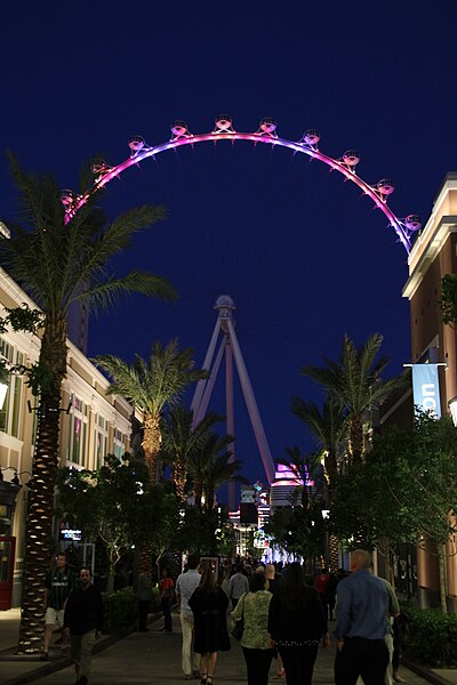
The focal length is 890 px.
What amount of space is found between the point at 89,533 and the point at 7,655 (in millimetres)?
14498

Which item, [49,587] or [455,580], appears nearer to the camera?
[49,587]

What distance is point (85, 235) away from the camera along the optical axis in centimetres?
2114

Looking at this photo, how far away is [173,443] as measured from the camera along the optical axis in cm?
5206

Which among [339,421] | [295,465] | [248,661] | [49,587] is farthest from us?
[295,465]

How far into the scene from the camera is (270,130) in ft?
153

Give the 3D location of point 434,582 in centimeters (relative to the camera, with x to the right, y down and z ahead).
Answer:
(763, 890, 3312)

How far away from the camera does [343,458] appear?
78.2 metres

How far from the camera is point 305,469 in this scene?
255ft

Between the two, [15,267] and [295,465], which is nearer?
[15,267]

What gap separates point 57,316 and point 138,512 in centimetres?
1101

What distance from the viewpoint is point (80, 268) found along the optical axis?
21234mm

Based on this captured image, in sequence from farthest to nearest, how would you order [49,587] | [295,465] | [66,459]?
[295,465]
[66,459]
[49,587]

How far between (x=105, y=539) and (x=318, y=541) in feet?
80.6

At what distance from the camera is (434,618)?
18.3 meters

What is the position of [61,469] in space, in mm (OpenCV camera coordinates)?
(-6429, 4893, 34375)

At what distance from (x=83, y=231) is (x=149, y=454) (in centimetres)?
1895

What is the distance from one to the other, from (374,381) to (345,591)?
33485 millimetres

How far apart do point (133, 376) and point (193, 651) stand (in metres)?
25.1

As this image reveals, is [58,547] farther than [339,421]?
No

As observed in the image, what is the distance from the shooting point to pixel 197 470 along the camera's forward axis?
203ft

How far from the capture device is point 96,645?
809 inches

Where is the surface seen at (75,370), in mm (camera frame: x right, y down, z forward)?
(-7711, 1415, 45250)
